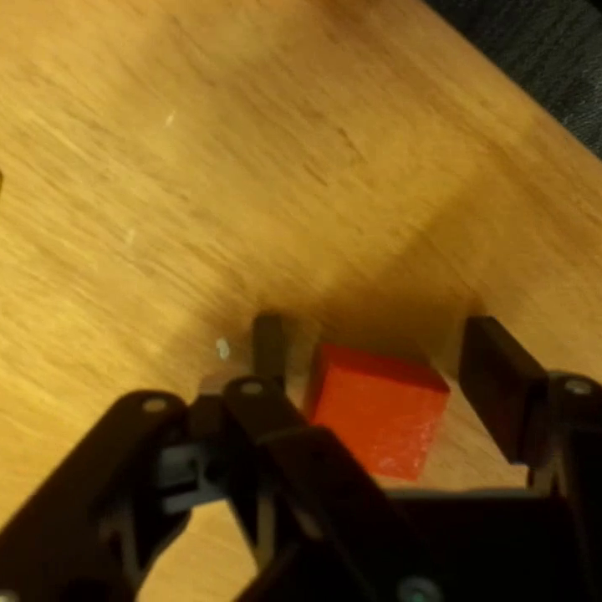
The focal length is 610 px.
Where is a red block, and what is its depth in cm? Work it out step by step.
Position in the image: (382, 394)
Endpoints: (315, 401), (435, 427)
Size in the image = √((435 − 315)² + (427 − 401)²) = 123 px
Real size ≈ 3.2 cm
Distance = focal length × real size / size in the image = 610 × 3.2 / 123 = 15.9 cm
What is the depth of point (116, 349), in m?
0.169
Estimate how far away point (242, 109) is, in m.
0.150
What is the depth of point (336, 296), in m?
0.165
